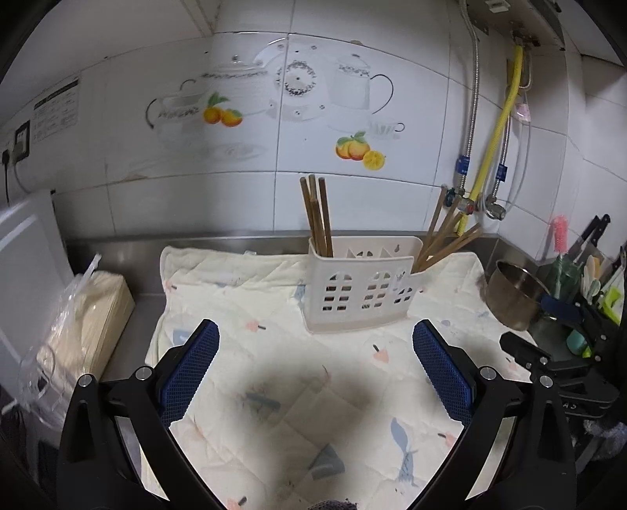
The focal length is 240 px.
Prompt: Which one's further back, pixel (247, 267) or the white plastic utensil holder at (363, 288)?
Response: Pixel (247, 267) is farther.

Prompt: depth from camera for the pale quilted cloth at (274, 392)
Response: 27.2 cm.

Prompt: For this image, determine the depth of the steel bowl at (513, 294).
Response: It's roughly 37.0 cm from the lens.

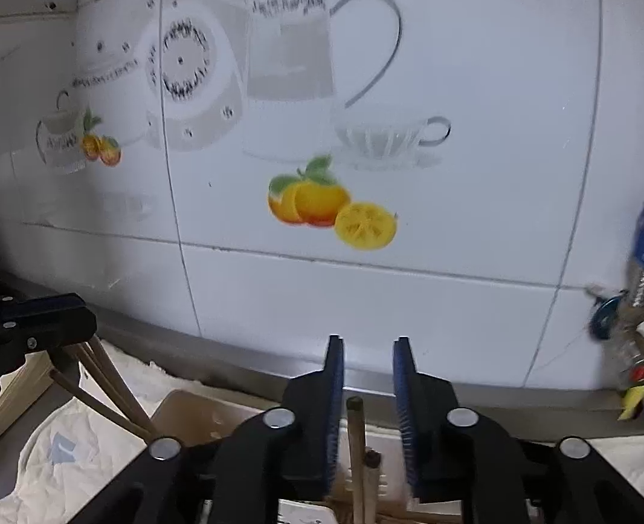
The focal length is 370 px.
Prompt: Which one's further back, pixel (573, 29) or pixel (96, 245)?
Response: Pixel (96, 245) is farther.

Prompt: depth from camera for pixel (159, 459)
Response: 6.6 cm.

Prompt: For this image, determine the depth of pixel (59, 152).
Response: It's roughly 33.9 cm from the lens.

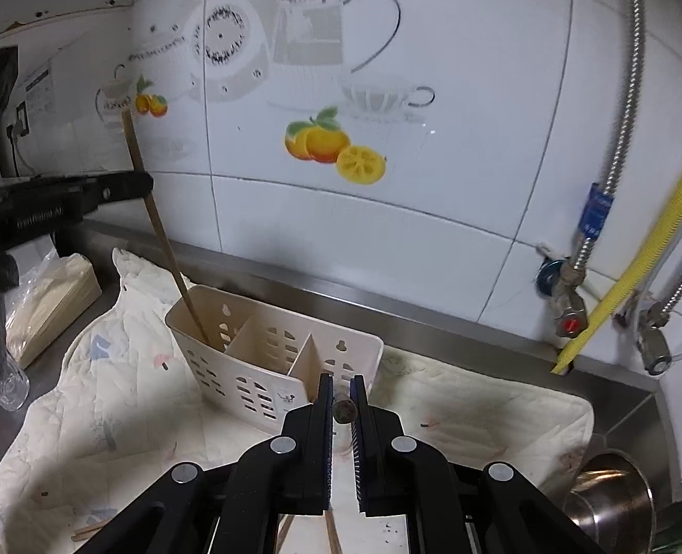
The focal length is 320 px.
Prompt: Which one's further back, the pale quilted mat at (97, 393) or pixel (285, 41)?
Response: The pale quilted mat at (97, 393) is farther.

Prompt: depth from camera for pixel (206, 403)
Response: 34.2 cm.

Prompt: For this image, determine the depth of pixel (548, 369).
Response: It's roughly 30.1 cm from the lens.

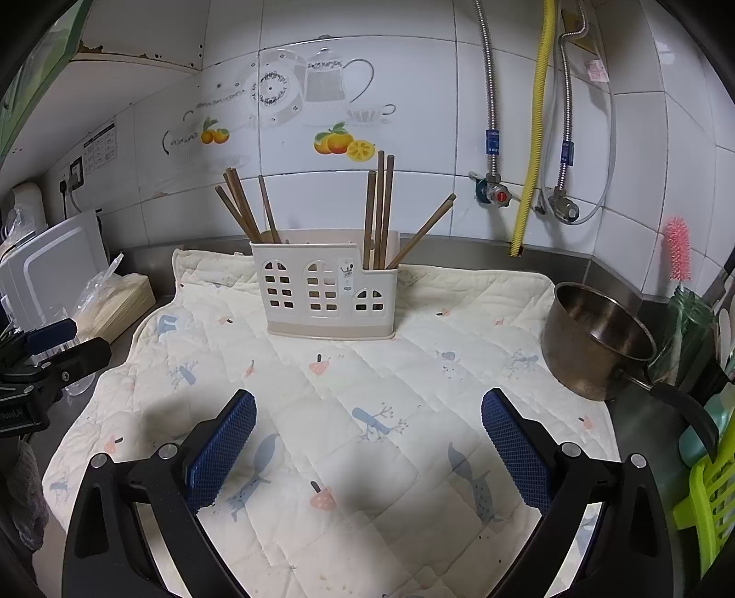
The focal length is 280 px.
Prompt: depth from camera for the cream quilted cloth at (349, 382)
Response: 33.2 cm.

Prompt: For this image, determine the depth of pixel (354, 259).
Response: It's roughly 33.9 cm from the lens.

